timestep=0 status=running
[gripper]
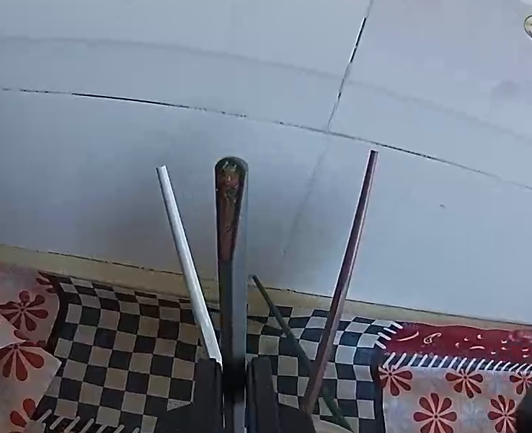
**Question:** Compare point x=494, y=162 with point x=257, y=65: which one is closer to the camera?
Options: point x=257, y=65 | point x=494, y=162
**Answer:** point x=257, y=65

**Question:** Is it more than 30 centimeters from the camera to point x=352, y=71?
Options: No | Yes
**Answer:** No

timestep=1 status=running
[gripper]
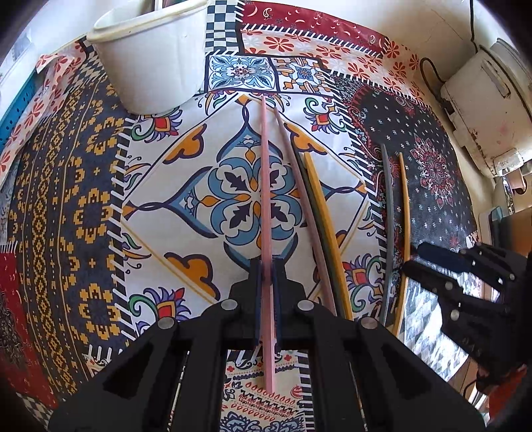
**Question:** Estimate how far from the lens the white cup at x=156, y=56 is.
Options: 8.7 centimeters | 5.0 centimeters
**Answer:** 8.7 centimeters

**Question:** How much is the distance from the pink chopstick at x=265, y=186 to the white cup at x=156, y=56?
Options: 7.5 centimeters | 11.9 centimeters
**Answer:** 11.9 centimeters

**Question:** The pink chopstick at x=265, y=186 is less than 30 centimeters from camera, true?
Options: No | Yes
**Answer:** Yes

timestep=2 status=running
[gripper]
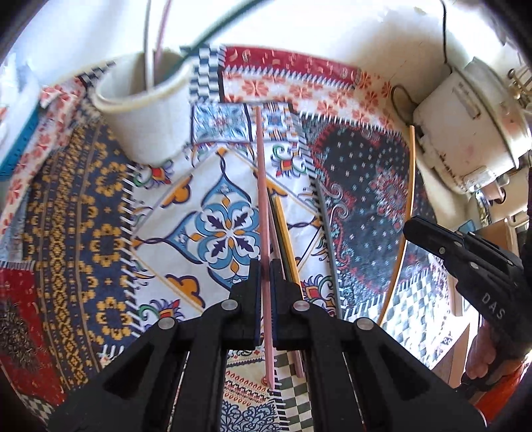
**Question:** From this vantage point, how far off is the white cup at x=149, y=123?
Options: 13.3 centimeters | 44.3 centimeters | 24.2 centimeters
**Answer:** 13.3 centimeters

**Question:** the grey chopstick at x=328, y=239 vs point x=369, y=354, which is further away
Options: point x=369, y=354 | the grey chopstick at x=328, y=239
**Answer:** the grey chopstick at x=328, y=239

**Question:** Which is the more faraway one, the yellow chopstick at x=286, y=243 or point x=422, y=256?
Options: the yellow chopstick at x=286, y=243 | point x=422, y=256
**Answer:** point x=422, y=256

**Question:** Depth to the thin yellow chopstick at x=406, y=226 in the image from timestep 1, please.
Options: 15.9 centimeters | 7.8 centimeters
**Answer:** 15.9 centimeters

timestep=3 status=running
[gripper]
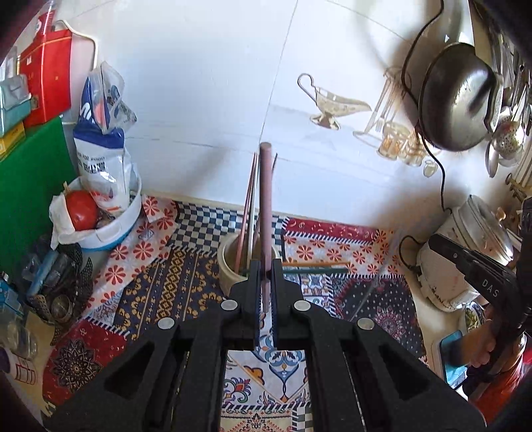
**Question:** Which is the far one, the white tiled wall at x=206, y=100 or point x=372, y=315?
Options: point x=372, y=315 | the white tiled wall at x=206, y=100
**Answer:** point x=372, y=315

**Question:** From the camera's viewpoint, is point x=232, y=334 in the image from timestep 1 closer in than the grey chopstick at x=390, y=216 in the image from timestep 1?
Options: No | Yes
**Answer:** Yes

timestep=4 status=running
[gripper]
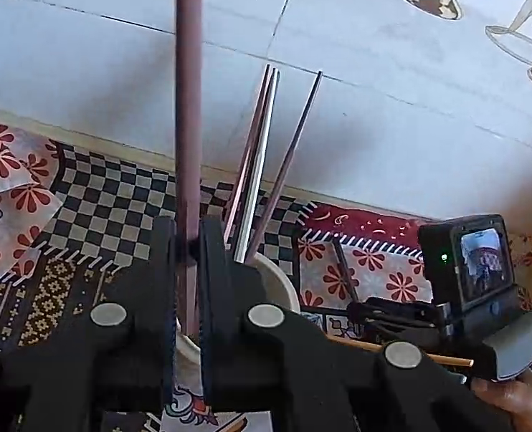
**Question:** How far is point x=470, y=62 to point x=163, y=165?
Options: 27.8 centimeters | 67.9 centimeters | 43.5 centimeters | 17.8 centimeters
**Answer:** 27.8 centimeters

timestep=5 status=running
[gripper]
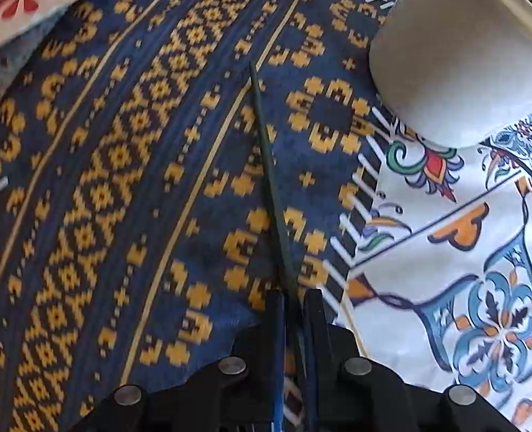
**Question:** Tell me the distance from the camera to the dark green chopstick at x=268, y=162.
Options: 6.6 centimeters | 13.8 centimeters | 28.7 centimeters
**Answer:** 13.8 centimeters

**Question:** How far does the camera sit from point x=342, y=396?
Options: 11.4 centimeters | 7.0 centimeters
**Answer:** 7.0 centimeters

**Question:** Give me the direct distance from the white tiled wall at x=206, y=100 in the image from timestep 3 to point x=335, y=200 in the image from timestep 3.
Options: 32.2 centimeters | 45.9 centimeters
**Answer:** 32.2 centimeters

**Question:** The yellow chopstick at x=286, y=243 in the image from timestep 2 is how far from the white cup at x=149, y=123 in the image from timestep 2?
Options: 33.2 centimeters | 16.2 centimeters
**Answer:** 16.2 centimeters

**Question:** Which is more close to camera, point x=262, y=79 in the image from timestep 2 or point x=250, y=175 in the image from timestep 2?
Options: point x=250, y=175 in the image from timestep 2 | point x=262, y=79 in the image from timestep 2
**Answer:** point x=250, y=175 in the image from timestep 2

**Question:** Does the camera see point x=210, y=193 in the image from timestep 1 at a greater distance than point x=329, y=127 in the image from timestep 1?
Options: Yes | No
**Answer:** No

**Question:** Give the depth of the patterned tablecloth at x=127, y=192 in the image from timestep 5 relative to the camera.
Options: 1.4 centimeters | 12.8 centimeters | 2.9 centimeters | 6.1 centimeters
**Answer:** 12.8 centimeters

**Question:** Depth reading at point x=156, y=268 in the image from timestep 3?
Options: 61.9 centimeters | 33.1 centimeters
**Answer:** 33.1 centimeters

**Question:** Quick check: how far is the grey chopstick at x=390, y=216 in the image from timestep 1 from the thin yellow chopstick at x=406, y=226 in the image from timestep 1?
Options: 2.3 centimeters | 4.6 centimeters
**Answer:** 2.3 centimeters

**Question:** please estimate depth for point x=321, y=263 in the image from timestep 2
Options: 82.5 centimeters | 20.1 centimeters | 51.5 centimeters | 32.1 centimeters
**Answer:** 20.1 centimeters

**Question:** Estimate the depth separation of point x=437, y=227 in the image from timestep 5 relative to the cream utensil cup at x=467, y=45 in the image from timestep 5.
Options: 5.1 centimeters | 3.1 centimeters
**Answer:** 5.1 centimeters

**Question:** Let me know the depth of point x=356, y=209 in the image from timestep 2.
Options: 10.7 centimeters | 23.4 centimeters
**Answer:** 23.4 centimeters

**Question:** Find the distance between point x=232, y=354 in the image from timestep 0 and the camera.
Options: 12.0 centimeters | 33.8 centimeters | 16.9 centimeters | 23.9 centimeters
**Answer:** 12.0 centimeters

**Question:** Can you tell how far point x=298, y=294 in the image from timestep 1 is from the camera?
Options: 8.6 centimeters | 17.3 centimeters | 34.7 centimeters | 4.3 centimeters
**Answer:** 8.6 centimeters

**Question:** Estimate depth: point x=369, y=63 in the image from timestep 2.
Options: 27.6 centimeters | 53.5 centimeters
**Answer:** 27.6 centimeters

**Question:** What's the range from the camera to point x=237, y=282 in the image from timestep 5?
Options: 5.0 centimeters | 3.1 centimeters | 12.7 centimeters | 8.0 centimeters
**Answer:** 12.7 centimeters

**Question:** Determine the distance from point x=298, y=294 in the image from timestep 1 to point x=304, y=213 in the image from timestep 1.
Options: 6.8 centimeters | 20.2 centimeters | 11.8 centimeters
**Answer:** 6.8 centimeters

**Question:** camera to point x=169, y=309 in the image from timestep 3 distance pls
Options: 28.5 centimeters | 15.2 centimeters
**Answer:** 28.5 centimeters

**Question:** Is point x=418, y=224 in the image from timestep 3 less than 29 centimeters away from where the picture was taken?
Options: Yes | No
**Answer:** No

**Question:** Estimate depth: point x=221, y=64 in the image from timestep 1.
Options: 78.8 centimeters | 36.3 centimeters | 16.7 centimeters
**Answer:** 16.7 centimeters

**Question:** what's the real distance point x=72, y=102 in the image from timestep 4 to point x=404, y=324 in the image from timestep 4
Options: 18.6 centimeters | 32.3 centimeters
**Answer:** 32.3 centimeters

